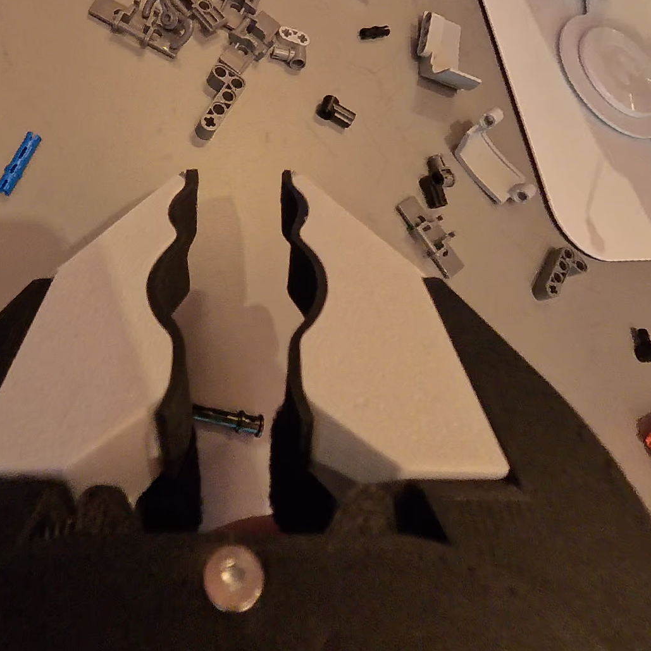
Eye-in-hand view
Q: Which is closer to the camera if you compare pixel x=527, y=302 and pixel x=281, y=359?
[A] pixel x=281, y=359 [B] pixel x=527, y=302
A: [A]
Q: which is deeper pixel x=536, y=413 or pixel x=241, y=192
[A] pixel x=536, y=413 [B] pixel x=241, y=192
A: [B]
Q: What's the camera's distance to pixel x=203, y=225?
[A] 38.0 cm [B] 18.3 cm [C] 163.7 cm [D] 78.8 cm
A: [B]
